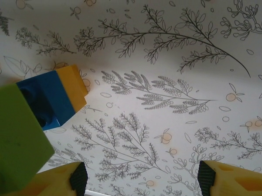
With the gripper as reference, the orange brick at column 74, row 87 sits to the left.
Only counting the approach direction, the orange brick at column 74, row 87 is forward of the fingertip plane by 2.7 inches.
